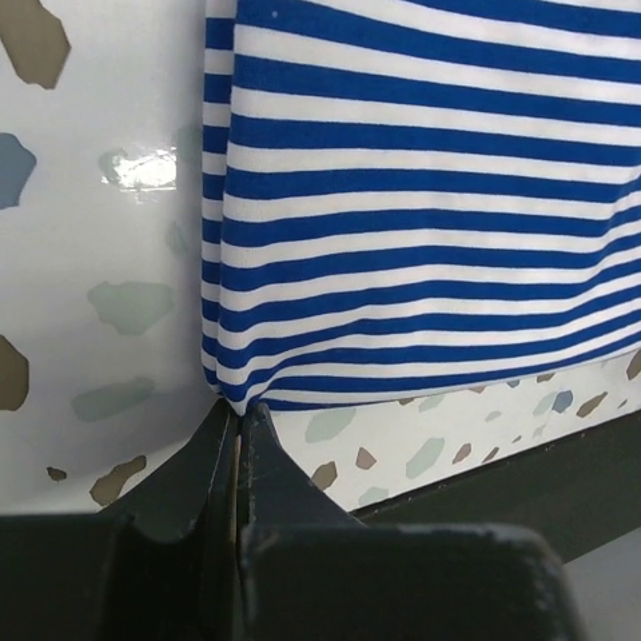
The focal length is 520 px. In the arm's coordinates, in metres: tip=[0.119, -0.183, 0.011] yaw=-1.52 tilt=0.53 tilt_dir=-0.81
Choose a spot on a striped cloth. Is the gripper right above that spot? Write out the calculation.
Striped cloth: pixel (446, 180)
Spot straight below the gripper: (237, 403)
Error right in the image ≈ 0.051 m
Error up in the image ≈ 0.062 m
Image right, in the arm's axes = (cos(yaw), sin(yaw)) = (cos(-1.52), sin(-1.52)) = (0.051, -0.999)
Image up, in the arm's axes = (-sin(yaw), cos(yaw)) = (0.999, 0.051)
Move = error right × image right + error up × image up = 0.051 × (0.051, -0.999) + 0.062 × (0.999, 0.051) = (0.065, -0.048) m
New position = tip + move = (0.119, -0.183) + (0.065, -0.048) = (0.184, -0.231) m
Distance to move = √(0.065² + (-0.048)²) = 0.081 m
Lined up (within 0.02 m)? 0.081 ≥ 0.02, so no
